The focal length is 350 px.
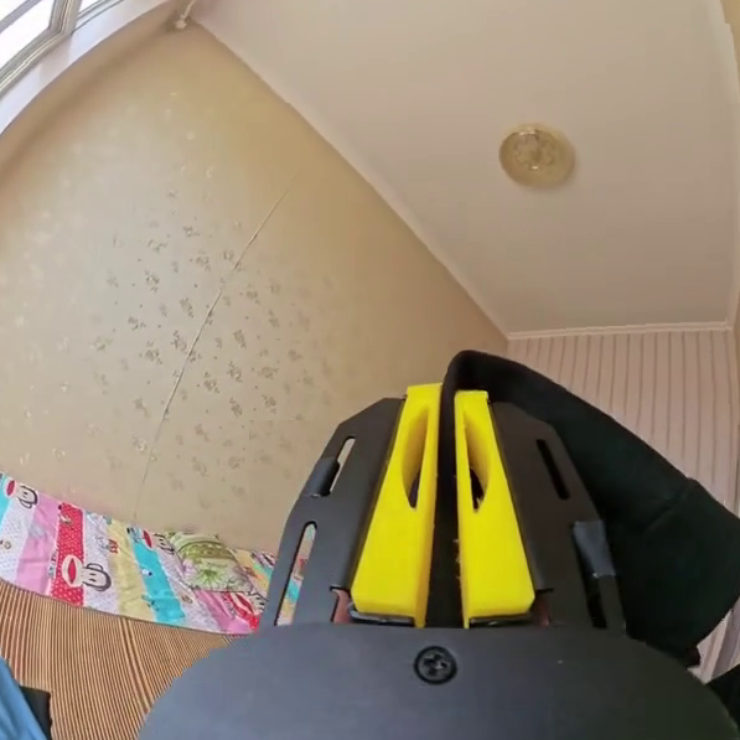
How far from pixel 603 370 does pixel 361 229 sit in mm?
2410

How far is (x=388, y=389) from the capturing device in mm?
2426

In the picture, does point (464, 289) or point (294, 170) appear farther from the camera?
point (464, 289)

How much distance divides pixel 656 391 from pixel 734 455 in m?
0.872

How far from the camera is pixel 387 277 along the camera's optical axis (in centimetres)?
244.3

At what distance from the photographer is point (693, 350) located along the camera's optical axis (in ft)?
6.919

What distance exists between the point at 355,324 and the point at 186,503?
56.93 inches

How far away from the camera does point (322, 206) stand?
211.1 cm

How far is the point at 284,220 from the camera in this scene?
1.962 m

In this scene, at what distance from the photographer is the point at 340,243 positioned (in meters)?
2.202

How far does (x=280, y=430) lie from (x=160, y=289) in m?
0.986

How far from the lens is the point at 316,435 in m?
2.122

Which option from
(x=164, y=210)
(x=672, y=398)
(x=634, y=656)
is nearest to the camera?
(x=634, y=656)

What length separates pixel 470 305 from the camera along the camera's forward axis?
3.069 m

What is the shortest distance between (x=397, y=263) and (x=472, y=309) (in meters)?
0.986

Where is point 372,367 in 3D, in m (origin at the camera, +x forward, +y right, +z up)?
(2.386, 0.015, 0.017)

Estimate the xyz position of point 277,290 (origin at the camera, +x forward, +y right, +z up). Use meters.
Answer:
(1.957, -0.535, 0.443)

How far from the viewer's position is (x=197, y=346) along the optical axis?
1.699 m

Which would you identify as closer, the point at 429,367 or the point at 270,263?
the point at 270,263

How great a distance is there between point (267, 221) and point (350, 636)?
212.9 cm

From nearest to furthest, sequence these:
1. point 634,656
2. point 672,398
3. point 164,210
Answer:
point 634,656, point 164,210, point 672,398

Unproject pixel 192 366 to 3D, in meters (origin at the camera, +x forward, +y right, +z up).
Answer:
(1.683, -0.898, 0.027)
